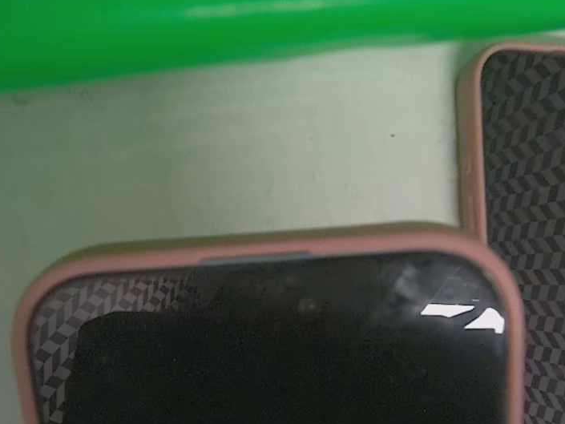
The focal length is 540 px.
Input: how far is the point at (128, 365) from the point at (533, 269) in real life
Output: 14.1 cm
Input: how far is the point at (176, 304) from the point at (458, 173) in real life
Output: 13.2 cm
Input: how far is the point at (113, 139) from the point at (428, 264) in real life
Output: 9.9 cm
